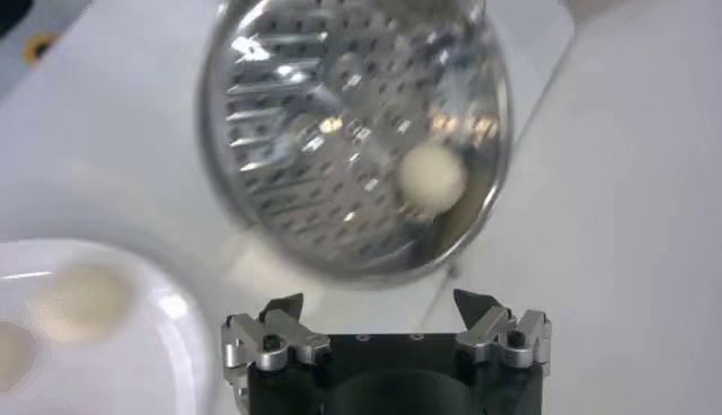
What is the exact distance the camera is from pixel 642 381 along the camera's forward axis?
0.345 m

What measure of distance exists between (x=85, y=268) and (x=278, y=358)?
363 millimetres

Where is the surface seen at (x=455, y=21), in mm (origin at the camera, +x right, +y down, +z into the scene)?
(85, -180, 346)

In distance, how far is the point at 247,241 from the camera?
1.577ft

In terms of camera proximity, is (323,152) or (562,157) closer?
(323,152)

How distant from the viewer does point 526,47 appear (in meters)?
0.678

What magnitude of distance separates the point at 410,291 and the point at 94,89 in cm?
49.0

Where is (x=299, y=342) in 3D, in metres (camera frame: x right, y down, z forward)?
(-0.027, 0.053, 0.153)

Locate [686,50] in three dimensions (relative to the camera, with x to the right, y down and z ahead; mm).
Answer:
(484, -246, 553)

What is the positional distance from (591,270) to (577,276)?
18 mm

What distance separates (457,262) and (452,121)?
0.940ft

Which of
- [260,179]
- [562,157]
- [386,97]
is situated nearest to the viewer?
[260,179]

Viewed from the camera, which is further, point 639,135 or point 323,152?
point 639,135

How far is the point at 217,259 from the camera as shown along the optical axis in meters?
0.465

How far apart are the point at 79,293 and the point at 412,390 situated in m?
0.420

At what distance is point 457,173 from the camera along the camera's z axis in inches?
15.00

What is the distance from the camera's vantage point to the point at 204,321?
0.463 metres

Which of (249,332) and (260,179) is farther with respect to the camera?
(260,179)

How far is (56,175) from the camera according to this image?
389 millimetres

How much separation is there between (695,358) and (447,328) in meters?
0.338

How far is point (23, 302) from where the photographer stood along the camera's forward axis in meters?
0.378

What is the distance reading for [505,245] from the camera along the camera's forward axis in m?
0.581

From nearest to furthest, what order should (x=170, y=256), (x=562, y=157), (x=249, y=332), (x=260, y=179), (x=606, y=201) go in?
1. (x=249, y=332)
2. (x=260, y=179)
3. (x=170, y=256)
4. (x=606, y=201)
5. (x=562, y=157)
